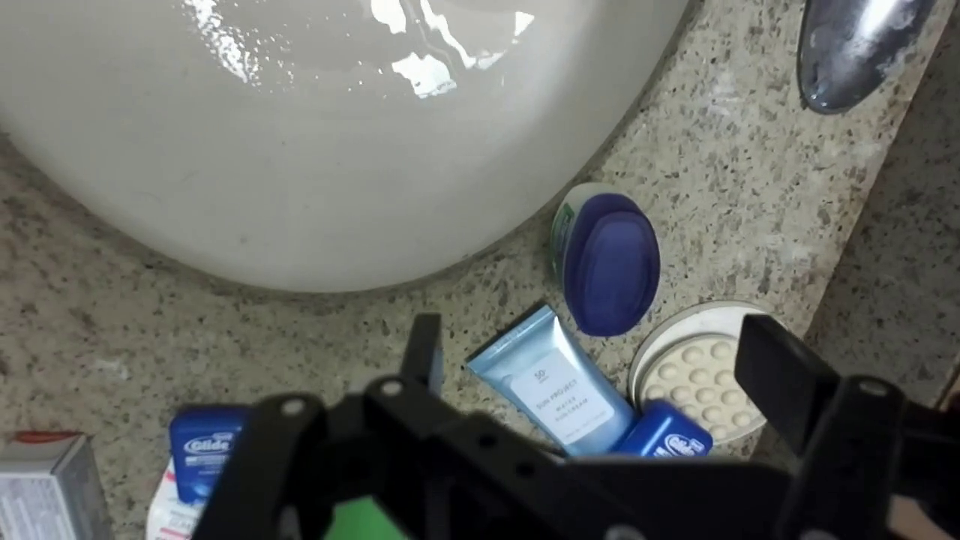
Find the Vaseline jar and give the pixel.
column 611, row 263
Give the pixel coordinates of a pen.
pen not visible
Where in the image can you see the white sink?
column 300, row 188
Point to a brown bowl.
not found
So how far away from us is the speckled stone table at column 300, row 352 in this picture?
~27.6 centimetres
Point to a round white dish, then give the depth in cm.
column 697, row 323, 26.9 centimetres
